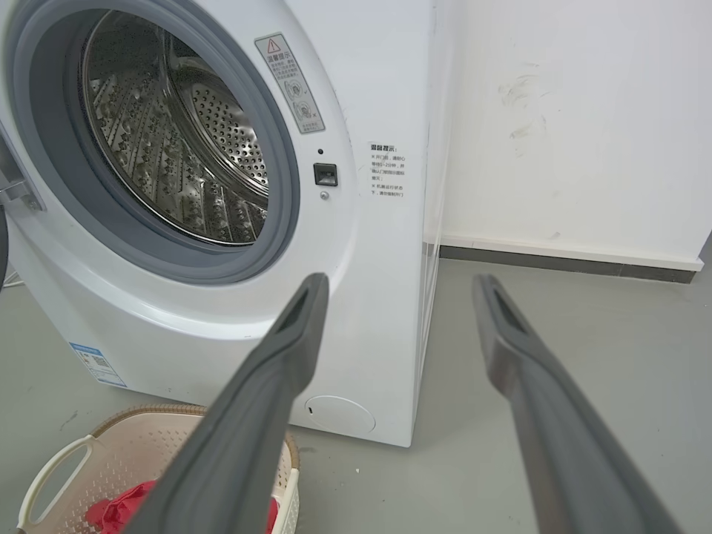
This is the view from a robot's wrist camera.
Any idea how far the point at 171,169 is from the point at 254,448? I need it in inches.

Looks like 29.7 in.

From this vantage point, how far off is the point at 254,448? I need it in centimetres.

It's roughly 6.7 cm from the lens.

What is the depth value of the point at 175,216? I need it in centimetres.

Approximately 60.7 cm.

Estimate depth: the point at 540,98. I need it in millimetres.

About 753 mm from the camera.

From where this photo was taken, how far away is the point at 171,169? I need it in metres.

About 0.712 m.

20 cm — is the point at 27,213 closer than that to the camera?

Nope

